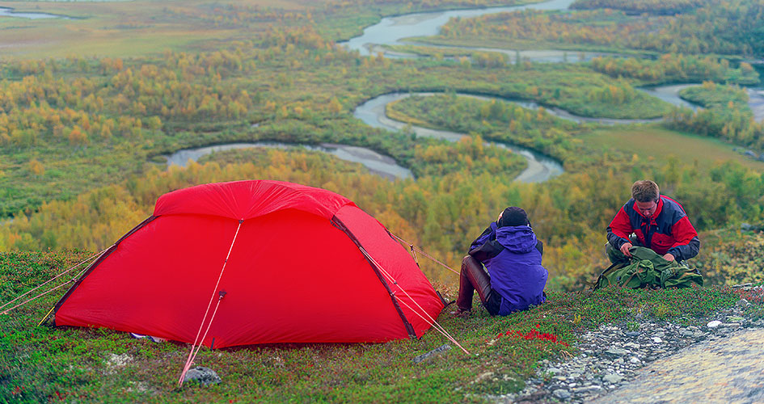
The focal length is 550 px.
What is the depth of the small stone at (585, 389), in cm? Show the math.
Opposite edges: (572, 390), (603, 389)
Physical size ≈ 29.3 cm
Size in pixels = √((603 − 572)² + (390 − 389)²) = 31 px
Distance from the camera = focal length × physical size / size in pixels = 550 × 29.3 / 31 = 519.8 cm
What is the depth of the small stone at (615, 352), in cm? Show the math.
Opposite edges: (605, 350), (628, 353)
Physical size ≈ 25.2 cm
Size in pixels = √((628 − 605)² + (353 − 350)²) = 23 px
Distance from the camera = focal length × physical size / size in pixels = 550 × 25.2 / 23 = 602.6 cm
